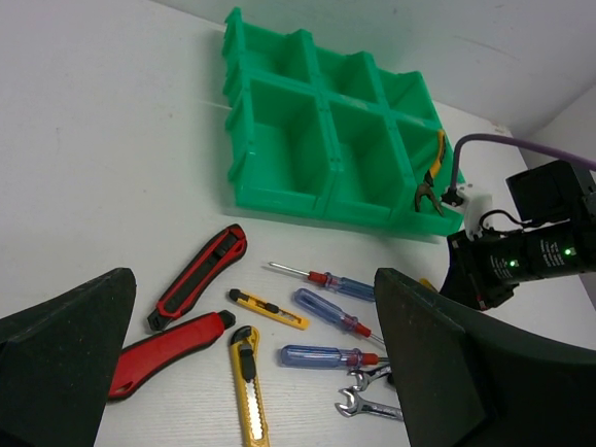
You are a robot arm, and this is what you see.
Tell me how much farther the gripper must advance to line up with the blue screwdriver seen at (343, 285). Answer in inches. Format: JSON
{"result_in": 7.3}
Tell me whether the jaws would still fall short of the red utility knife seen at (226, 247) once pushed 20 in along their axis. Format: JSON
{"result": false}
What is the distance that the fingertips are from the yellow box cutter seen at (244, 299) (inches)? Format: JSON
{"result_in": 11.9}
